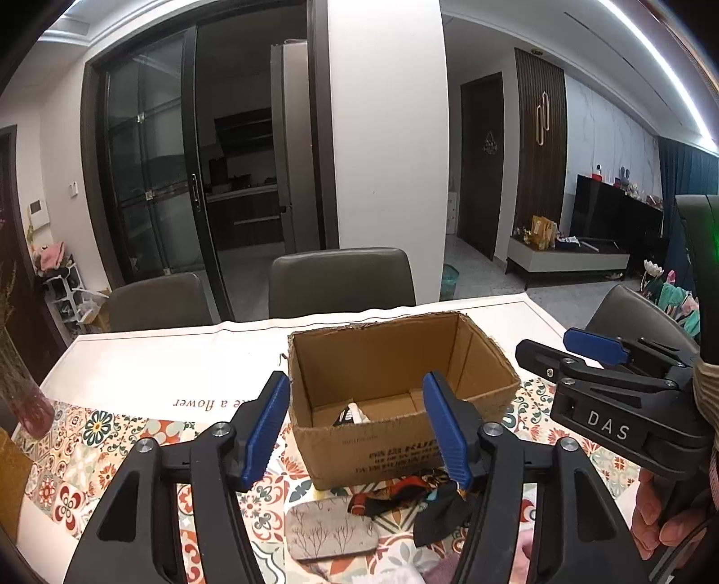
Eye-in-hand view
Pixel (407,233) is how far from the camera, in centimetres? No need to be exact. Format: JSON -> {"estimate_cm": 141}
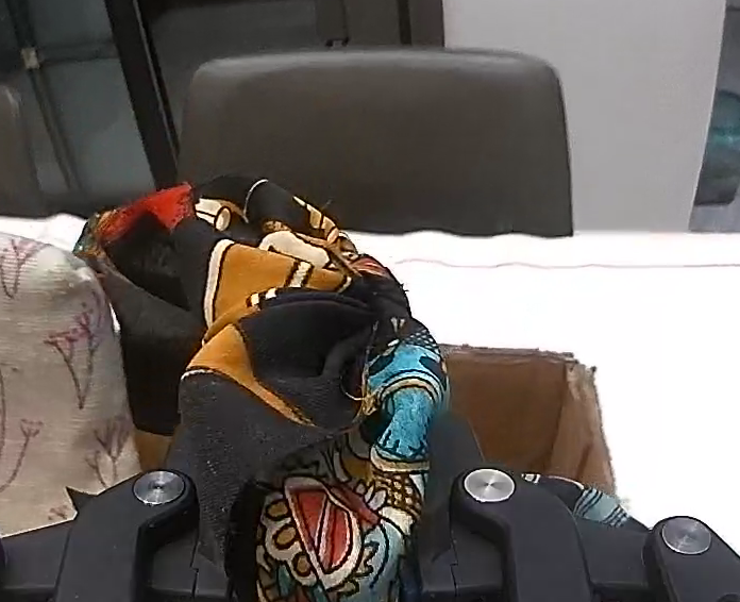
Pixel (349,517) is how far from the camera, in centimetres? No need to be exact. Format: JSON -> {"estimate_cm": 9}
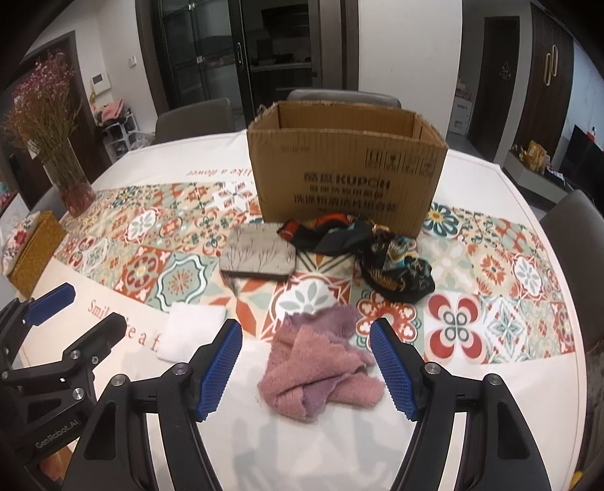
Pixel (172,321) is how far from the camera, in centimetres? No need to be exact. Format: JSON -> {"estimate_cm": 25}
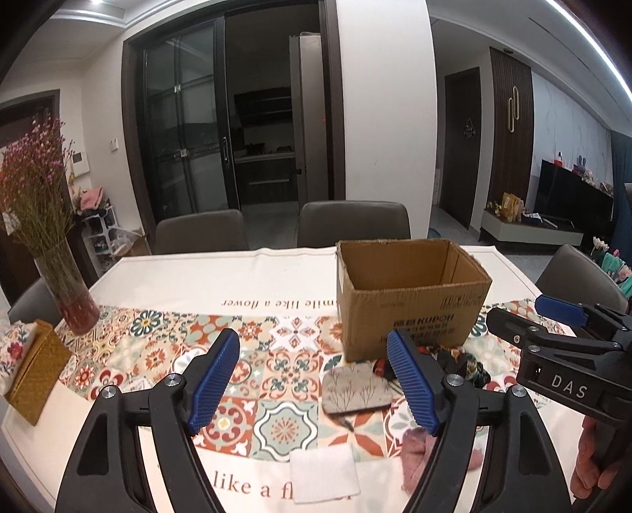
Pixel (281,181) is how far from the camera, in centimetres? No need to be exact. Format: JSON -> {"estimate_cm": 322}
